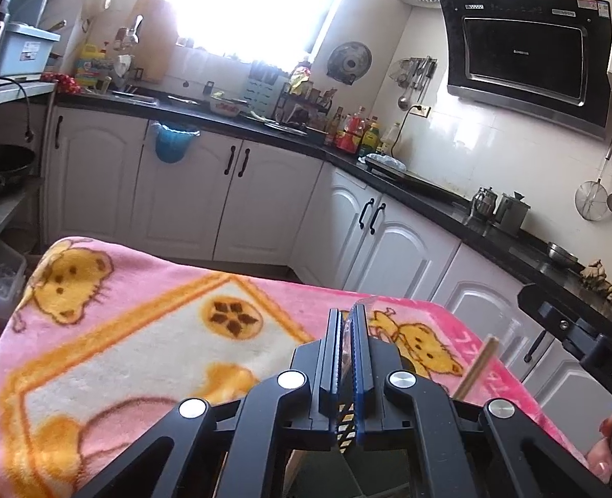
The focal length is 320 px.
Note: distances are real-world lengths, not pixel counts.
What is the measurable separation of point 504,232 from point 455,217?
367 mm

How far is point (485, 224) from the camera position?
1.023 m

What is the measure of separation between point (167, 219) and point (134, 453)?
4.421ft

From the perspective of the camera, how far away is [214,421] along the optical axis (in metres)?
0.068

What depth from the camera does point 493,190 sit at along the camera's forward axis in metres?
1.264

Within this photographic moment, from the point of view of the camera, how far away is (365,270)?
1.192 m

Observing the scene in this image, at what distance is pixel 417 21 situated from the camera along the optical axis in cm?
168.6

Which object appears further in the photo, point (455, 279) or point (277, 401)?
point (455, 279)

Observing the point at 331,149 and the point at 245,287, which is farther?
the point at 331,149

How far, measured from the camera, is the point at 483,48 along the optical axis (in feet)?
3.595

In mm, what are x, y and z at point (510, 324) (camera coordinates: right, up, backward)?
(528, -203, -681)

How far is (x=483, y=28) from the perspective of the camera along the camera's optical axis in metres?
1.019

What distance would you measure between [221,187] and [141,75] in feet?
2.654

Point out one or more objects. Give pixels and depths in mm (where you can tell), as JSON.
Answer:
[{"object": "wooden chopstick", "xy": [479, 366]}, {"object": "pink cartoon blanket", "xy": [103, 328], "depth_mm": 318}, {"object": "wall", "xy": [554, 151], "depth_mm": 993}, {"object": "dark utensil holder", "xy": [345, 422]}]

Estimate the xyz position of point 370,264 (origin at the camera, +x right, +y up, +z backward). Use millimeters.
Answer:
(243, -58, -1169)

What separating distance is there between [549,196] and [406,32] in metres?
1.560

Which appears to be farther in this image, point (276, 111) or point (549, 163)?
point (276, 111)

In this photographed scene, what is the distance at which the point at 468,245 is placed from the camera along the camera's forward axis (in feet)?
2.681
